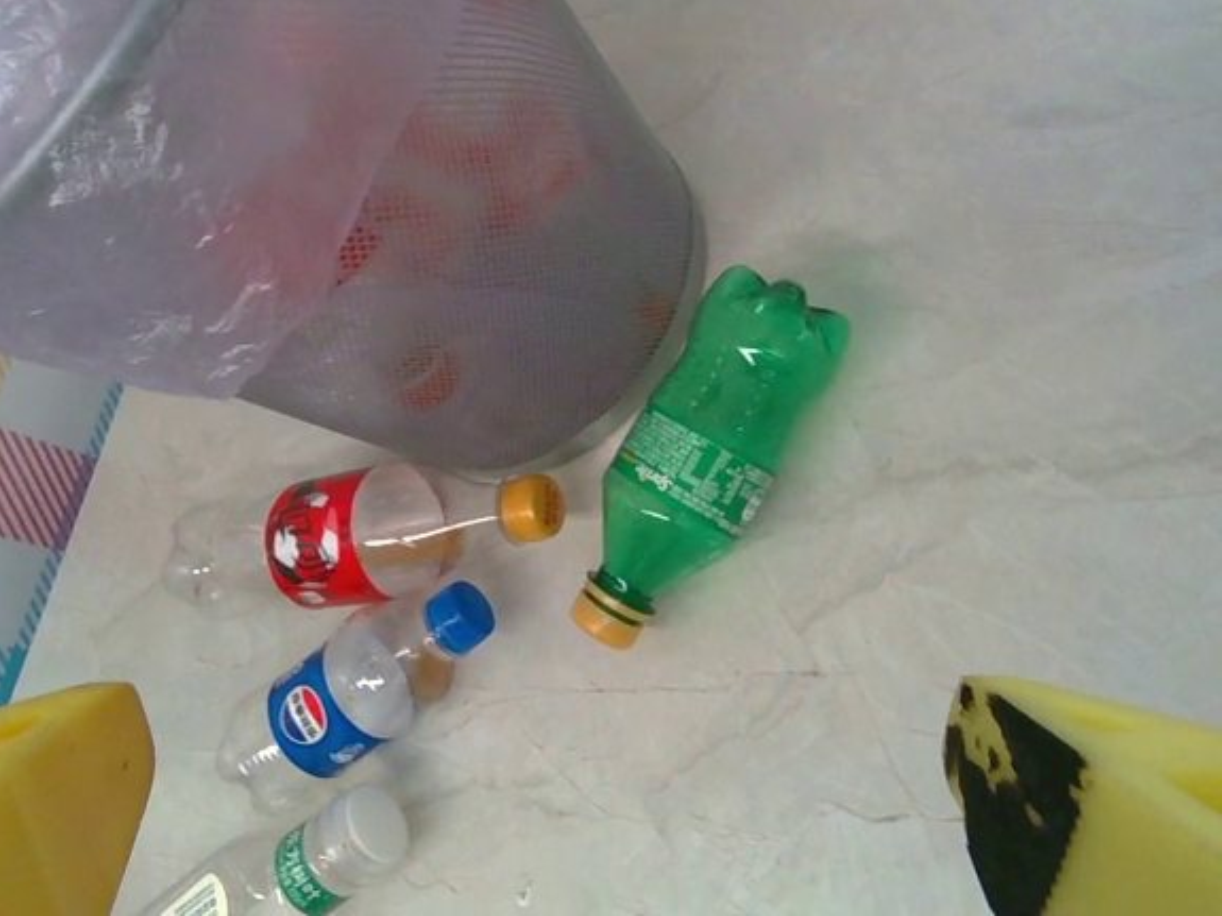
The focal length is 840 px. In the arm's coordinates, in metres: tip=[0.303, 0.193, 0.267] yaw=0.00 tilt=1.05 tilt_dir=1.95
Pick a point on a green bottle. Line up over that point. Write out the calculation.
Green bottle: pixel (713, 453)
Spot straight below the gripper: (954, 799)
Gap right in the image ≈ -0.050 m
Gap up in the image ≈ 0.120 m
Image right, in the arm's axes = (cos(yaw), sin(yaw)) = (cos(0.00), sin(0.00)) = (1.000, 0.000)
Image up, in the arm's axes = (-sin(yaw), cos(yaw)) = (0.000, 1.000)
Move = gap right * image right + gap up * image up = -0.050 * (1.000, 0.000) + 0.120 * (0.000, 1.000) = (-0.050, 0.120) m
New position = tip + move = (0.303, 0.193) + (-0.050, 0.120) = (0.253, 0.313) m
Length of the move = sqrt((-0.050)^2 + 0.120^2) = 0.130 m
Lined up to begin with (within 0.02 m)? 0.130 >= 0.02, so no
